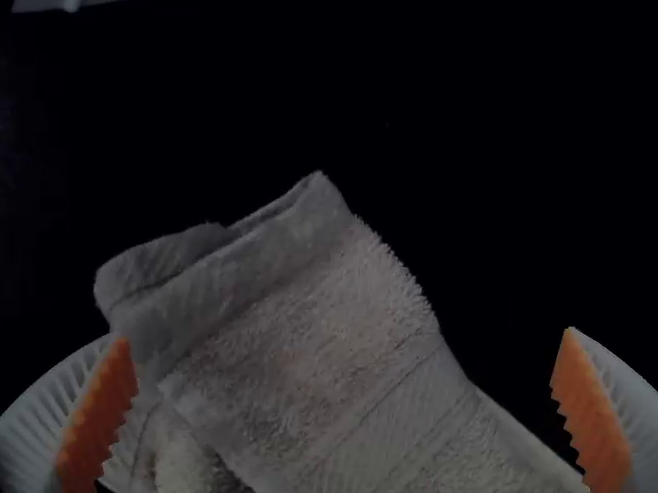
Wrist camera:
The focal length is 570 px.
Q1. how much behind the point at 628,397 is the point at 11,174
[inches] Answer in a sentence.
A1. The depth of the point at 11,174 exceeds that of the point at 628,397 by 5.7 inches.

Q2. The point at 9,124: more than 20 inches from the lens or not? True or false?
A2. False

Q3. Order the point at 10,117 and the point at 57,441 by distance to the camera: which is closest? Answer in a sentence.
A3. Looking at the point at 10,117 and the point at 57,441, what sits nearer the lens is the point at 57,441.

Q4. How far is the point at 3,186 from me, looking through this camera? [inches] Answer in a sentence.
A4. In camera coordinates, the point at 3,186 has a depth of 9.2 inches.

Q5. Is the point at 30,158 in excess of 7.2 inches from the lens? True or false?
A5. True

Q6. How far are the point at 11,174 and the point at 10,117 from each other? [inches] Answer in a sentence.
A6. The distance of the point at 11,174 from the point at 10,117 is about 1.7 inches.

